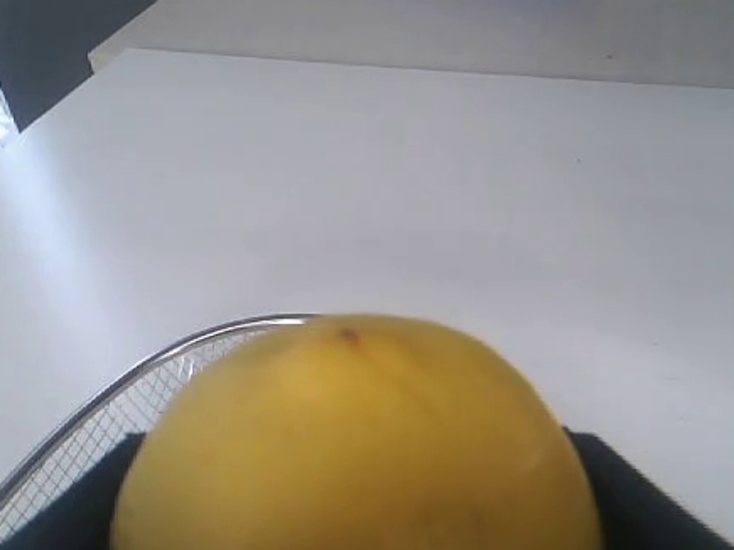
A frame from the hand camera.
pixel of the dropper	No dropper in view
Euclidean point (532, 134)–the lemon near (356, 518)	0.632 meters
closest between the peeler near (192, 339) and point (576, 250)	Not visible
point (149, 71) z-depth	0.903 meters
